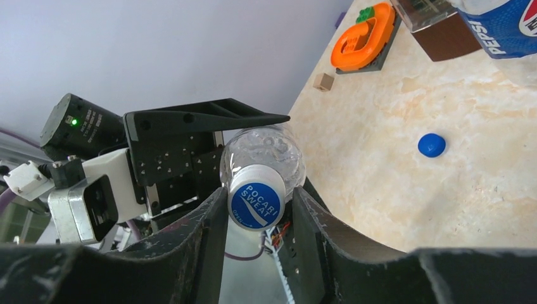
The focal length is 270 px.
Is the width of the blue cap at 431,145 under 56 mm? Yes
If we moved the blue cap at 431,145 instead of the camera, which way sideways would it need to go to be horizontally centred in the photo? Left
Along the camera's depth axis, is the blue cap at 431,145 farther or closer than the white cap at 256,197? Farther
Tell me whether the white cap at 256,197 is left or right of the blue cap at 431,145 in the image. Left
If the blue cap at 431,145 were slid to the white cap at 256,197, which way would it move in the image, down or up? Down
